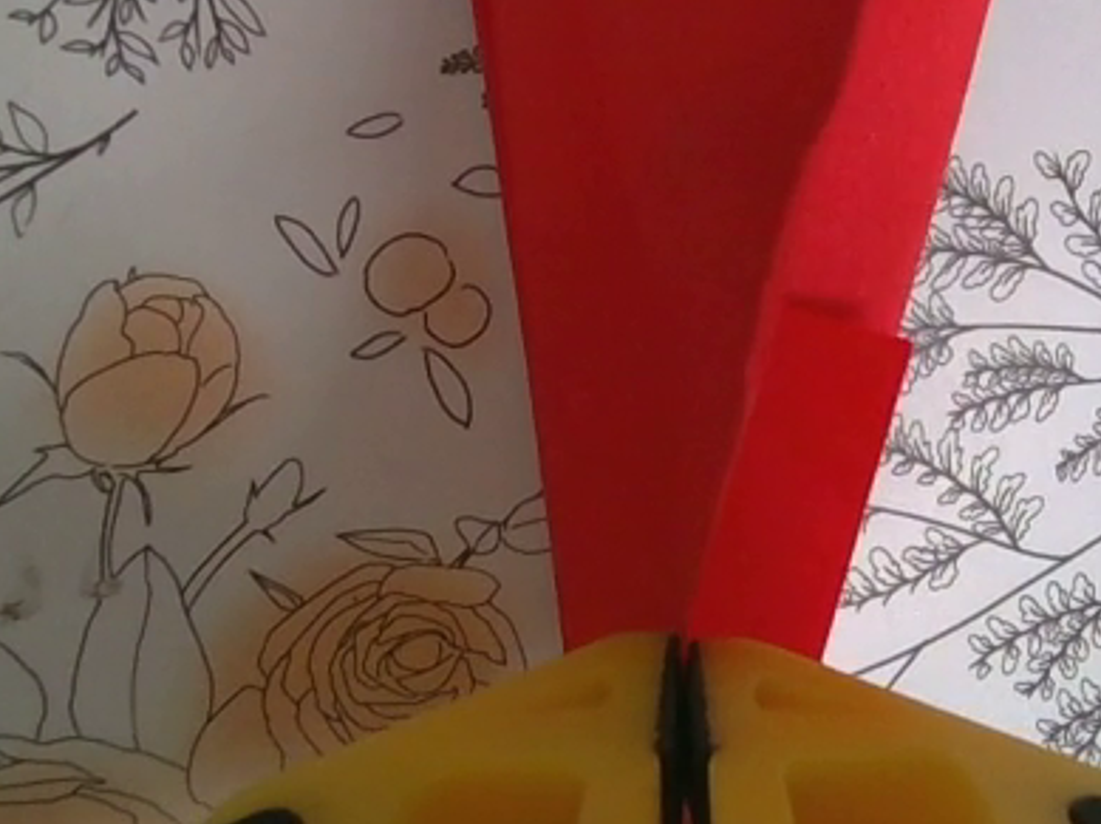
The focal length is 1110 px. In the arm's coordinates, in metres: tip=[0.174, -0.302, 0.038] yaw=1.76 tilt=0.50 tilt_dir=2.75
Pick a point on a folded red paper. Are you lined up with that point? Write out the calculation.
Folded red paper: pixel (655, 83)
Going straight down, the gripper lands at: (624, 608)
Gap right in the picture ≈ 0.003 m
Gap up in the picture ≈ 0.053 m
Picture right, in the arm's axes = (cos(yaw), sin(yaw)) = (cos(1.76), sin(1.76)) = (-0.188, 0.982)
Picture up, in the arm's axes = (-sin(yaw), cos(yaw)) = (-0.982, -0.188)
Move = gap right × picture right + gap up × picture up = 0.003 × (-0.188, 0.982) + 0.053 × (-0.982, -0.188) = (-0.053, -0.007) m
Target = tip + move = (0.174, -0.302) + (-0.053, -0.007) = (0.121, -0.309) m
Distance to move = √((-0.053)² + (-0.007)²) = 0.053 m
Lined up (within 0.02 m)? 0.053 ≥ 0.02, so no
